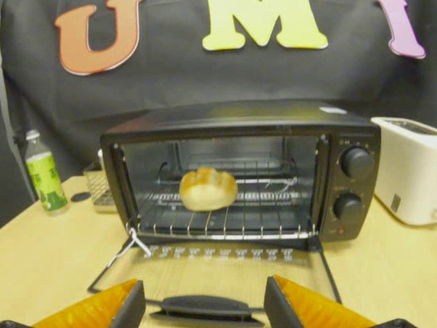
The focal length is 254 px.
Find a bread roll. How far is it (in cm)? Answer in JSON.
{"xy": [208, 189], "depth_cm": 30.5}
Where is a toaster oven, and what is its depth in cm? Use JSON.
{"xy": [239, 168], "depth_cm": 50.9}
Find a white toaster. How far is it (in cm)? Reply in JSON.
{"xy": [421, 168], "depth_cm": 27.6}
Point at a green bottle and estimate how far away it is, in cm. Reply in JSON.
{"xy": [43, 174], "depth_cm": 42.9}
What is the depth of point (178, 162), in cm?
51.1
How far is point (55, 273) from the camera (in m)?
0.31
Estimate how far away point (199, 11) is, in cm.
51.8
